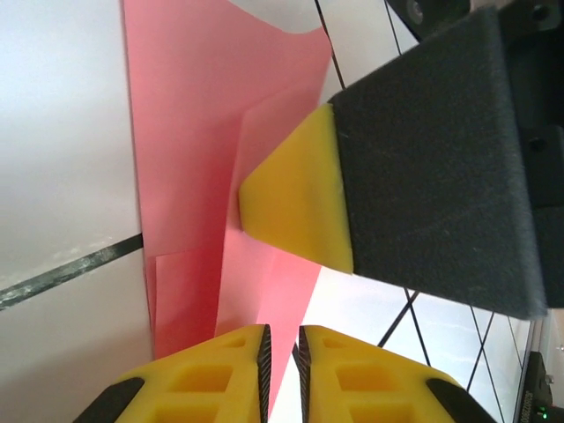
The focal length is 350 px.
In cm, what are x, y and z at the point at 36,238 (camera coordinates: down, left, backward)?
(0.6, 5.8, -8.2)

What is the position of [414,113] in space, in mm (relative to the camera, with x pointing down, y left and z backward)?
(-19, -25, -64)

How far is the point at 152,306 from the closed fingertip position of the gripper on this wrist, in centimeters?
3.9

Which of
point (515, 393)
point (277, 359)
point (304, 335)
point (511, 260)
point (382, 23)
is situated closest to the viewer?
point (511, 260)

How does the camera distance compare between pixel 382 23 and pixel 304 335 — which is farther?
pixel 382 23

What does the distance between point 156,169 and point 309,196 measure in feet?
0.18

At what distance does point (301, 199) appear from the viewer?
79 mm

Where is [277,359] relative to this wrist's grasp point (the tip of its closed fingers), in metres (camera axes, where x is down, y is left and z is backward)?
(0.020, 0.003, -0.036)

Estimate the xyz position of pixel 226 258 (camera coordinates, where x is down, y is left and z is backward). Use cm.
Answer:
(1.5, 1.9, -12.0)

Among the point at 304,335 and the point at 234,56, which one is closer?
the point at 304,335

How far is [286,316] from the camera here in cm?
13.7

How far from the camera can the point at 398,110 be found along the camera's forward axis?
2.57 inches

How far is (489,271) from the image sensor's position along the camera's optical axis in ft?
0.20

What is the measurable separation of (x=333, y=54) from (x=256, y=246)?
4.94 inches

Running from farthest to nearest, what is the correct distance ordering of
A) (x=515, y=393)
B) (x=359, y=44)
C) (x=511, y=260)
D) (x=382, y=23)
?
1. (x=515, y=393)
2. (x=382, y=23)
3. (x=359, y=44)
4. (x=511, y=260)

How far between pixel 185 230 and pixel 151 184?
18mm

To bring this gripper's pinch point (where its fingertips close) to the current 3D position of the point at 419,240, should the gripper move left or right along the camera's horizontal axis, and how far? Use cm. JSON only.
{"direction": "right", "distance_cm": 2.5}

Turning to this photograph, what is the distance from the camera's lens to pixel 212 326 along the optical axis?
112mm

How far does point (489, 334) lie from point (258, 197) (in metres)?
0.33

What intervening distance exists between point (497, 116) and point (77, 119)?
0.10 m

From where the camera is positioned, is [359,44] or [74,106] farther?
[359,44]

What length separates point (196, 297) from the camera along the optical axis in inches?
4.33

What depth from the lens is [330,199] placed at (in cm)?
7.3

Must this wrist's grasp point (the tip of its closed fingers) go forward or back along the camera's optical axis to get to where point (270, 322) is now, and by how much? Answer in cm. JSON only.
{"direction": "forward", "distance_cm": 3.7}

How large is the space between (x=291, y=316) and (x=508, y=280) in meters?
0.09

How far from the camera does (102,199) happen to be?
9.4 centimetres

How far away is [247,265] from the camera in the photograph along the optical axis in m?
0.13
